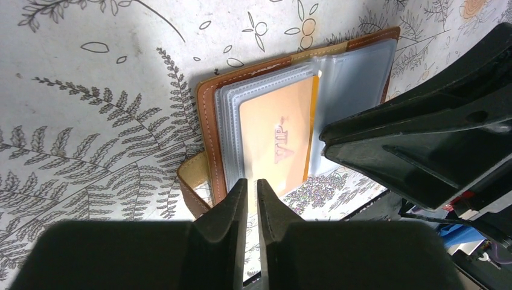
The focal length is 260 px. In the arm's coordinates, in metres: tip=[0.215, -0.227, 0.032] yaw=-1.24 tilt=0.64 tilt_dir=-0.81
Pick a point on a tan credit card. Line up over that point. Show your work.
Tan credit card: at (278, 113)
Spot straight below the gripper: (247, 174)
Error right in the image ~ 0.021 m
Error up in the image ~ 0.034 m
Image right, in the arm's axes = (cos(yaw), sin(yaw)) = (cos(-1.24), sin(-1.24)) = (0.325, -0.946)
Image up, in the arm's axes = (-sin(yaw), cos(yaw)) = (0.946, 0.325)
Move = error right * image right + error up * image up = 0.021 * (0.325, -0.946) + 0.034 * (0.946, 0.325) = (0.039, -0.009) m
Target = tip + move = (0.215, -0.227) + (0.039, -0.009) = (0.254, -0.236) m
Distance to move = sqrt(0.039**2 + (-0.009)**2) = 0.040 m
Already lined up (within 0.02 m)? 0.040 >= 0.02, so no
